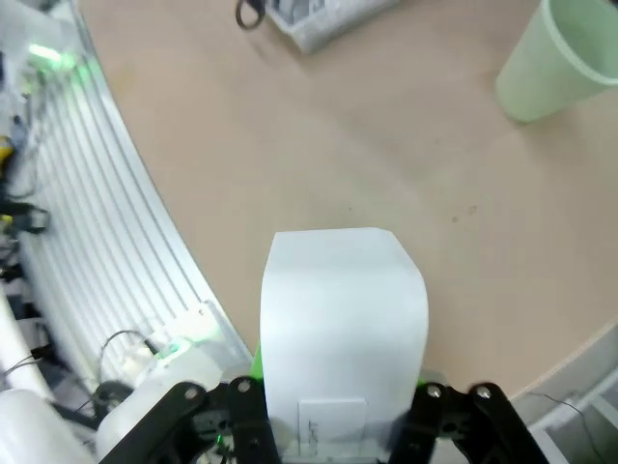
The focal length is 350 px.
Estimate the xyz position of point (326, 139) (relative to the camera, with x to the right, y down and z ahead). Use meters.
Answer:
(0.023, -0.104, 0.343)

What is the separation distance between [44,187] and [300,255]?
66.5 centimetres

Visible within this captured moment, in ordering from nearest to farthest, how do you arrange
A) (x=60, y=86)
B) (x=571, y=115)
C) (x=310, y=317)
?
(x=310, y=317)
(x=571, y=115)
(x=60, y=86)

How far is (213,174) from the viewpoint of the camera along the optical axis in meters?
0.361

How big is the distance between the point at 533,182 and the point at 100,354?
68.7 cm

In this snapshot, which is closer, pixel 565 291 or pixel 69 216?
pixel 565 291

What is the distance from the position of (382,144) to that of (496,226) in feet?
0.443

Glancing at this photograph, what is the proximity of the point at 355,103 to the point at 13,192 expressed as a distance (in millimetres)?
703

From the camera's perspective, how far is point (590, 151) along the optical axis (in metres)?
0.262

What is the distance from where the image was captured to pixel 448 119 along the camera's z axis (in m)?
0.303

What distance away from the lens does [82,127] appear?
505 millimetres

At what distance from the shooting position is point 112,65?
36.8cm

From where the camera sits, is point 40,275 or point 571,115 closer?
point 571,115

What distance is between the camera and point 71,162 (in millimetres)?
516

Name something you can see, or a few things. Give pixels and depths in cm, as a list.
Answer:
- pale rectangular label (333, 421): 8.9 cm
- white box (343, 309): 8.2 cm

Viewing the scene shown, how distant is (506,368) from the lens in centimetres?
30.6

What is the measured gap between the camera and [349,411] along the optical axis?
0.088 meters

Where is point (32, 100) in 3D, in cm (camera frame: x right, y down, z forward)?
(-52.8, -27.8, 49.9)
